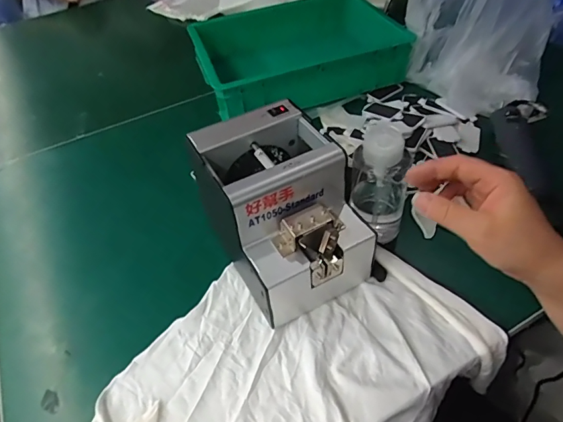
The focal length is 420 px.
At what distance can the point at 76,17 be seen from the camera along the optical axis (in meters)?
1.112

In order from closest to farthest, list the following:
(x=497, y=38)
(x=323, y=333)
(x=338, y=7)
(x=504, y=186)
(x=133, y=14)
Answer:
(x=504, y=186)
(x=323, y=333)
(x=497, y=38)
(x=338, y=7)
(x=133, y=14)

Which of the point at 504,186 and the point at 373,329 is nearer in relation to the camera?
the point at 504,186

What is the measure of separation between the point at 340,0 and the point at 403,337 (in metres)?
0.674

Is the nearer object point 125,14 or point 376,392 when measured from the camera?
point 376,392

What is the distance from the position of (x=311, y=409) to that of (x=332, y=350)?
59 mm

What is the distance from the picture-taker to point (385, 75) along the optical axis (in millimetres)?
695

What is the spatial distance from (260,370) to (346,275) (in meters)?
0.137

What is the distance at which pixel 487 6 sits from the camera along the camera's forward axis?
56.8 centimetres

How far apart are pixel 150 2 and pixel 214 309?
88.9 cm

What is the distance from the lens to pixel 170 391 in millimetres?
408

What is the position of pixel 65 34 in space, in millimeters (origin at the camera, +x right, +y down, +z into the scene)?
(-576, -473, 1132)

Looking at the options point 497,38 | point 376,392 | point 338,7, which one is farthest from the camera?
point 338,7

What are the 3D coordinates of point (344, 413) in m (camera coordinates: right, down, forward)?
(0.057, 0.183, 0.381)

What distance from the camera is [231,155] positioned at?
447mm

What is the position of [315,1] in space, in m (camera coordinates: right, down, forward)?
(0.066, -0.404, 0.818)

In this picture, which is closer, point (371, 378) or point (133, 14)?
point (371, 378)

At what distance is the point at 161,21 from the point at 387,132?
814mm

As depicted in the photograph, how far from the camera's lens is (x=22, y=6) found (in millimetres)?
1230

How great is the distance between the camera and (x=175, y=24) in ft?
3.239

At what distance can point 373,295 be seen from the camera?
0.456 metres

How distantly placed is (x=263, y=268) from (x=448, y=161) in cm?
19.1

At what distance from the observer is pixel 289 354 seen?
424 millimetres
